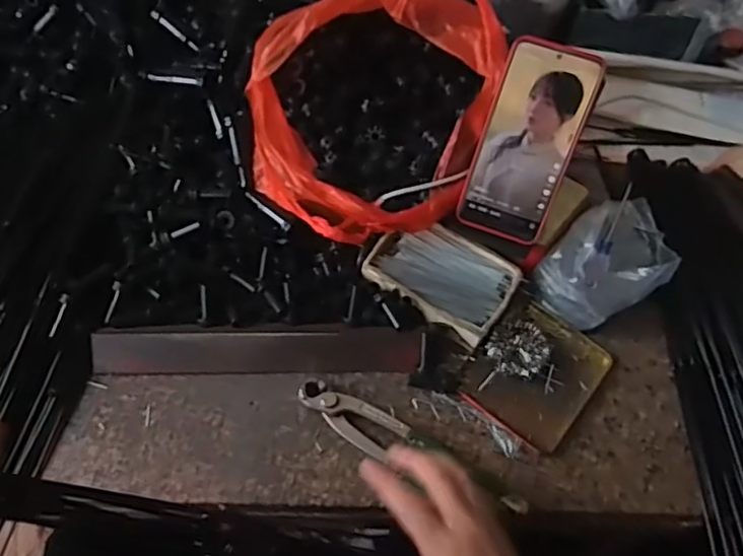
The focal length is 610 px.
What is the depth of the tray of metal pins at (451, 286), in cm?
56.8
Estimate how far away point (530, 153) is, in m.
0.52
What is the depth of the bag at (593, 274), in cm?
57.0
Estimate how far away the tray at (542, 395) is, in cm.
53.8
